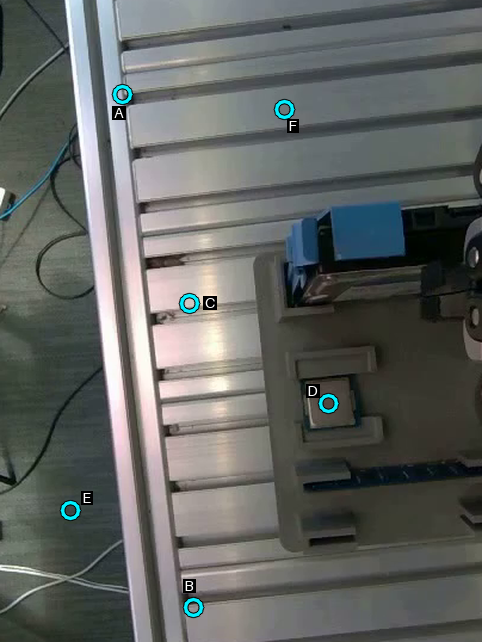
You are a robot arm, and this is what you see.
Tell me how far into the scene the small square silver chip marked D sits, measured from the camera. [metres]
Around 0.312 meters.
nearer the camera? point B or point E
Point B is in front.
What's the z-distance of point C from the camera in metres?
It's 0.338 meters away.
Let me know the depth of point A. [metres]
Estimated at 0.344 meters.
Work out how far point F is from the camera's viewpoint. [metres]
It's about 0.337 meters away.
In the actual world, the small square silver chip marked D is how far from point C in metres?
approx 0.119 meters
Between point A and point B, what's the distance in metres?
Approximately 0.370 meters.
